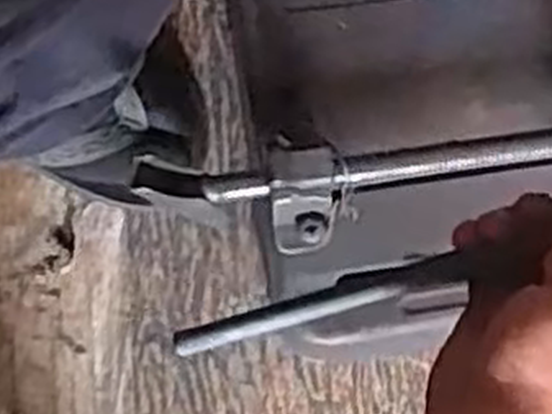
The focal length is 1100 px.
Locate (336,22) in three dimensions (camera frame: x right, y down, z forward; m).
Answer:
(0.037, -0.114, 0.672)

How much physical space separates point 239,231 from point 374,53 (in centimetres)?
14.5

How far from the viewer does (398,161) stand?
0.611 meters

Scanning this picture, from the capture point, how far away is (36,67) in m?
0.612

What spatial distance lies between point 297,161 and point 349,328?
0.109 metres

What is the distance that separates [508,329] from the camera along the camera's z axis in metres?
0.431

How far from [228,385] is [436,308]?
14.7 cm

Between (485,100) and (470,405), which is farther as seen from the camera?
(485,100)

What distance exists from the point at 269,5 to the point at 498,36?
142 millimetres

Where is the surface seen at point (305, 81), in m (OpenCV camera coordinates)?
(0.018, -0.076, 0.660)

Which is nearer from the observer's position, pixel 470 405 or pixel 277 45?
pixel 470 405

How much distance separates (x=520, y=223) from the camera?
46.7cm

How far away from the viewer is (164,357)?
700mm

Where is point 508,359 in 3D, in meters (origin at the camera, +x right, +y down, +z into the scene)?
(0.089, 0.058, 0.423)

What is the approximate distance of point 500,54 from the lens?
0.663 m

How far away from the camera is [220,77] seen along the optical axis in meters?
0.734

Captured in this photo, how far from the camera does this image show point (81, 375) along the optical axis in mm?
693

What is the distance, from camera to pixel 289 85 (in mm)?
660

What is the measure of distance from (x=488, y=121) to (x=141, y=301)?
24.5 centimetres

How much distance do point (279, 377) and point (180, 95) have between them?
0.190 metres
